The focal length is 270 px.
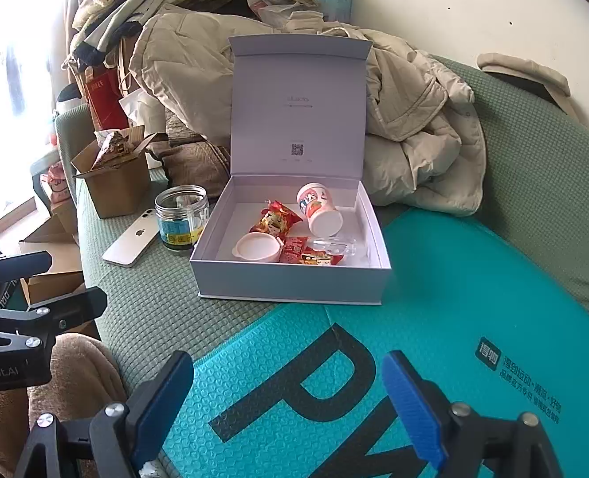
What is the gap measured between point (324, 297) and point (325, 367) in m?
0.083

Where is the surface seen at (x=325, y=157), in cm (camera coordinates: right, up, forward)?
(5.2, 13.8, 44.0)

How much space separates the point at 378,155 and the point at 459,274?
9.52 inches

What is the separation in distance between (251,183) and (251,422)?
0.368 m

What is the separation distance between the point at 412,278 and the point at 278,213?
211mm

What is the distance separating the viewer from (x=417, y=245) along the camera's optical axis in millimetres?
410

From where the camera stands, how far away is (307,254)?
0.345 metres

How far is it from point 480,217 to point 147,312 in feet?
2.152

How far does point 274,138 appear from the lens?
43.2 cm

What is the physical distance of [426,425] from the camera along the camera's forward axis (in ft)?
0.205

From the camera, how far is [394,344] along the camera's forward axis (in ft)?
0.892

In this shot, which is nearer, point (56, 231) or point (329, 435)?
point (329, 435)

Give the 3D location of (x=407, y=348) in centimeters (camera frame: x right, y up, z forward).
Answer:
(12.8, -11.9, 26.8)

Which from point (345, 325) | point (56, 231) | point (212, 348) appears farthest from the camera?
point (56, 231)

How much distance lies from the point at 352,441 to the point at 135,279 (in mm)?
336

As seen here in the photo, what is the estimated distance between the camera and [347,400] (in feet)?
0.731

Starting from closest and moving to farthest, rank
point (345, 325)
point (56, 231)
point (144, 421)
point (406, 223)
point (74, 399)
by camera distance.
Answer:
point (144, 421)
point (74, 399)
point (345, 325)
point (406, 223)
point (56, 231)

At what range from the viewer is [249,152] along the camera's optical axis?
440 mm

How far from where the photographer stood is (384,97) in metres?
0.447

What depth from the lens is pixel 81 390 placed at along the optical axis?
17.2 cm

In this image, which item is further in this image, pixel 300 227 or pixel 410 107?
pixel 410 107

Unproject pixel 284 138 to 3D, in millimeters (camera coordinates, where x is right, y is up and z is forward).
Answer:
(-15, 168, 432)
